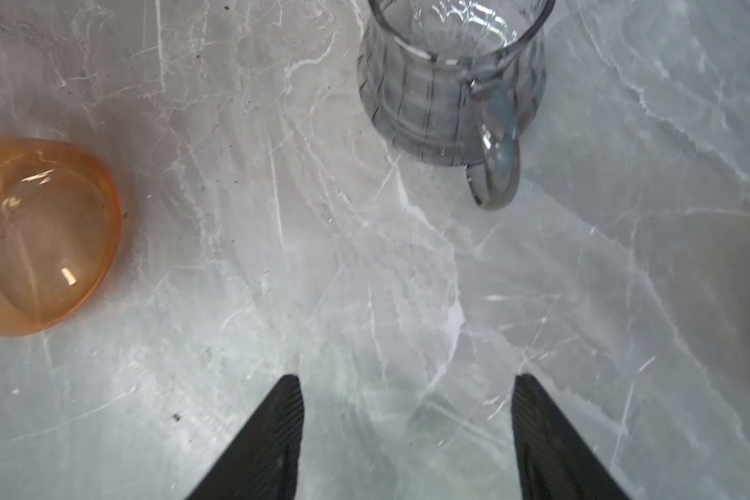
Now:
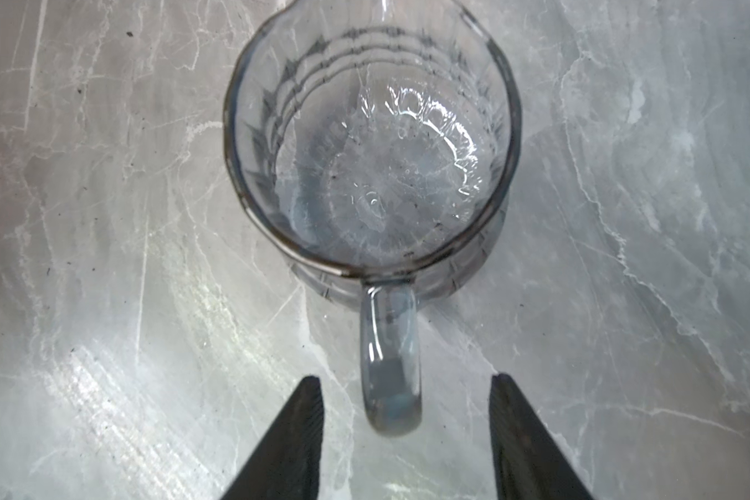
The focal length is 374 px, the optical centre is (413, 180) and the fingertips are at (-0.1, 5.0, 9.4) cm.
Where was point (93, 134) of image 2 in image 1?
[215, 86]
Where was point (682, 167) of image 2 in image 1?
[680, 26]
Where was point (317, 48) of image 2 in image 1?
out of view
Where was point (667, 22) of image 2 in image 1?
out of view
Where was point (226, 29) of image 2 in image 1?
out of view
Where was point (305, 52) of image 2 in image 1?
out of view
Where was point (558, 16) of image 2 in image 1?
out of view
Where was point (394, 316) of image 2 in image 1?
[492, 100]
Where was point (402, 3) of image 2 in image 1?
out of view
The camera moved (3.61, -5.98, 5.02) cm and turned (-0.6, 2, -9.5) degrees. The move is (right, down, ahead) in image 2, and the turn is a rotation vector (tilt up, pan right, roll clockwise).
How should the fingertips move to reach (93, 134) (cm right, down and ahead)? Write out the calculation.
In image 1: (215, 86)
Lens distortion: small
With the camera's turn undone = (215, 86) rotated by (0.6, -2, 9.5) degrees = (216, 47)
Disparity in x = 216 - 93 = 123 px
Pixels from centre = 216 - 413 = -197 px
Depth = (focal length · move right - pixels from centre · move ahead) / disparity = (374 · 3.61 - (-197) · 5.02) / 123 = (1350.14 - (-988.94)) / 123 = 2339.08 / 123 = 19.0 cm
Right of the camera ≈ -16.3 cm
Down from the camera ≈ -2.1 cm
From the fingertips = (right, down, depth) - fingertips = (-16.3, -2.1, 19.0) - (-0.1, 5.0, 9.4) = (-16.2, -7.1, 9.6) cm
Between the fingers? no
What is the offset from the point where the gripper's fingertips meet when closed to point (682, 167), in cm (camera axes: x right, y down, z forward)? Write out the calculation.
In image 1: (680, 26)
Lens distortion: small, but non-square pixels can throw off triangulation
Depth ≈ 19.6 cm
Right of the camera = (x - centre x) · depth / focal length = (682 - 413) · 19.6 / 374 = 14.1 cm
Down from the camera = (y - centre y) · depth / focal length = (167 - 180) · 19.6 / 374 = -0.7 cm
From the fingertips = (right, down, depth) - fingertips = (14.1, -0.7, 19.6) - (-0.1, 5.0, 9.4) = (14.2, -5.7, 10.2) cm
Between the fingers? no
